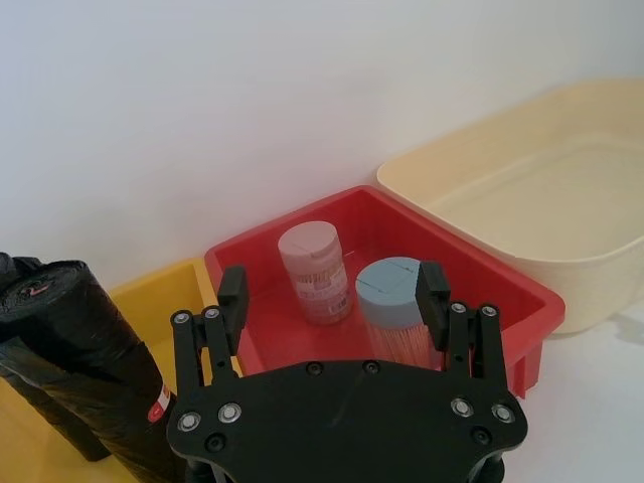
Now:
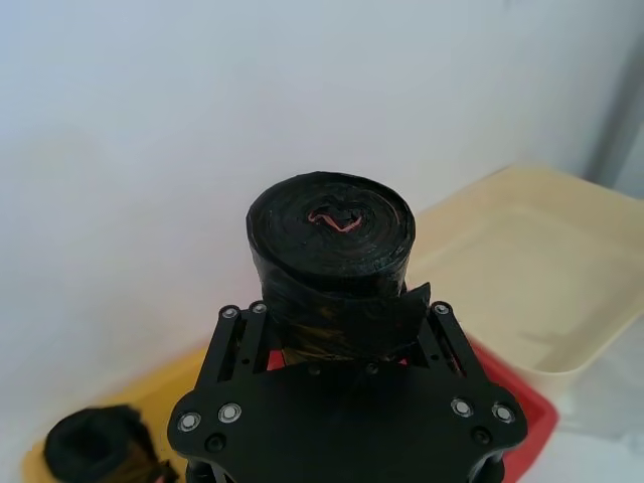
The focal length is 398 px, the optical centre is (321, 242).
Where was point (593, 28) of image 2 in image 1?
out of view
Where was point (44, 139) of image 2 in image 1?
out of view
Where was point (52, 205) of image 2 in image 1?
out of view
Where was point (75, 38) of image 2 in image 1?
out of view
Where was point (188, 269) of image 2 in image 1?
[144, 171]
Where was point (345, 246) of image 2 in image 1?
moved
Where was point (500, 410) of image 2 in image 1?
on the gripper
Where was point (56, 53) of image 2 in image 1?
out of view
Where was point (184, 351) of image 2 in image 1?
[153, 263]
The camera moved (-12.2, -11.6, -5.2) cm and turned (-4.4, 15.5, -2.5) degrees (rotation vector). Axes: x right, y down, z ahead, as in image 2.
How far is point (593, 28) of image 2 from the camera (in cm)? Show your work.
In image 1: out of view, so can't triangulate
Depth by eye ≈ 64.4 cm
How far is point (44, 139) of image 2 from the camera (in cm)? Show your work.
In image 1: out of view, so can't triangulate
Depth by eye ≈ 22.8 cm
